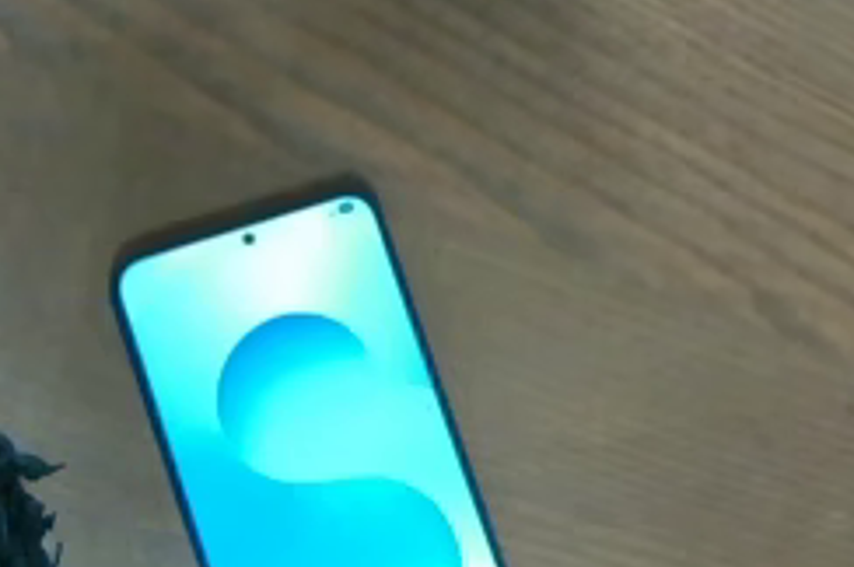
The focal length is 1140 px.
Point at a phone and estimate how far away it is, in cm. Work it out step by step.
Location: (306, 432)
Opposite edges: (193, 540), (461, 448)
Apparent span = sqrt((461 - 193)^2 + (540 - 448)^2) = 283 px
Actual span ≈ 7.3 cm
Distance = focal length * actual span / apparent span = 1140 * 7.3 / 283 = 29.4 cm
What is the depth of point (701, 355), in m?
0.372
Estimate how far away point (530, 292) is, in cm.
35.0
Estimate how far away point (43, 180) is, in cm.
29.7
